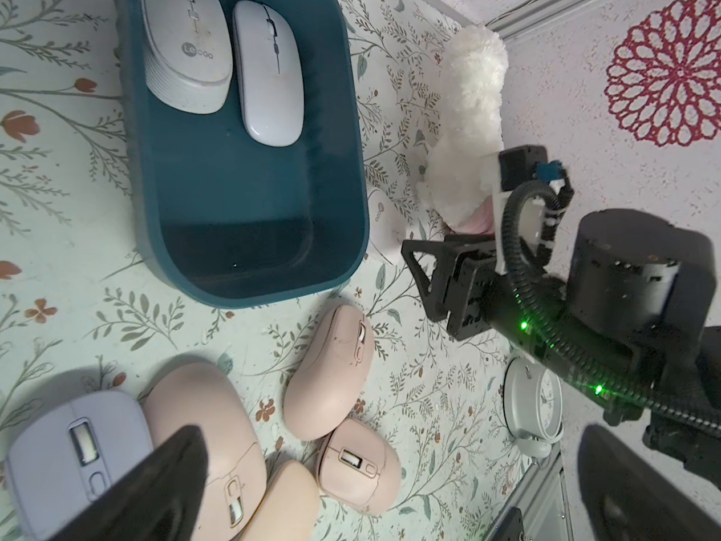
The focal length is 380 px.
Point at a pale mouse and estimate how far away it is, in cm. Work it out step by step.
Position in the image: (327, 381)
Edge pixels: (302, 360), (361, 390)
Size in the image = √((361 - 302)² + (390 - 360)²) = 66 px
Actual size ≈ 5.4 cm
Distance = focal length · actual size / size in the image = 380 · 5.4 / 66 = 31.1 cm
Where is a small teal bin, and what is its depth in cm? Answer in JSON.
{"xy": [251, 214], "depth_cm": 30.3}
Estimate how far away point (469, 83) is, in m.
0.405
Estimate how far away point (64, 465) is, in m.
0.187
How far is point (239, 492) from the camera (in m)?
0.248
